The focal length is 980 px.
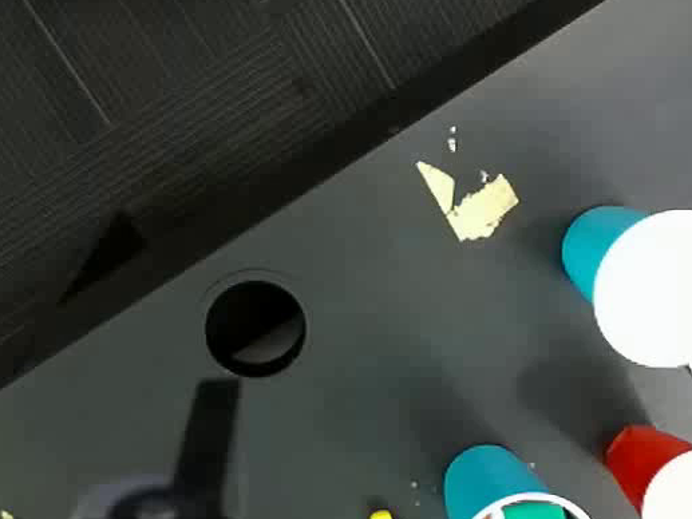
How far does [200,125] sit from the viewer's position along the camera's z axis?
55.95 inches

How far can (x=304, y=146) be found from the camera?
1.443m

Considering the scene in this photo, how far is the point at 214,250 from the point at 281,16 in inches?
30.97

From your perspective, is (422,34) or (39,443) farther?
(422,34)

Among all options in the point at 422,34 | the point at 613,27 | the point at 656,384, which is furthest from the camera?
the point at 422,34

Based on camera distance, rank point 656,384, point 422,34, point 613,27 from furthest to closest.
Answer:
point 422,34, point 656,384, point 613,27

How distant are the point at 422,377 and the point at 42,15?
912 millimetres

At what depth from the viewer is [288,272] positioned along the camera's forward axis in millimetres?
693

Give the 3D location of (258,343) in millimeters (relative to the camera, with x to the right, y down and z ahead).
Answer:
(-64, 61, 711)

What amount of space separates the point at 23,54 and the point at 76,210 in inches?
9.05

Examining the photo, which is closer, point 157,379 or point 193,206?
point 157,379

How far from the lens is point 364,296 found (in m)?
0.703

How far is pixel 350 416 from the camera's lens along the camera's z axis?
72.2 cm

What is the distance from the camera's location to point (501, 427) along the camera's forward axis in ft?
2.415

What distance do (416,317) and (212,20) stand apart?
81.3 cm

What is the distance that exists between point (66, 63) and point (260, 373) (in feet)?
2.745

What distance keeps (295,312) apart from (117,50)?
0.810 metres

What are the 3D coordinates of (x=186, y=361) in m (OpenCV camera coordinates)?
(-0.115, 0.074, 0.700)

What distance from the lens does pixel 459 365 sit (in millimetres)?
722

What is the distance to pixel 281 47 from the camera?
1.407 metres

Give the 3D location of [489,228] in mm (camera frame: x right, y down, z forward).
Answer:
(101, -22, 700)

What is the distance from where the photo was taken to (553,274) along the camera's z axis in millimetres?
713

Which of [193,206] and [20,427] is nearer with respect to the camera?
[20,427]
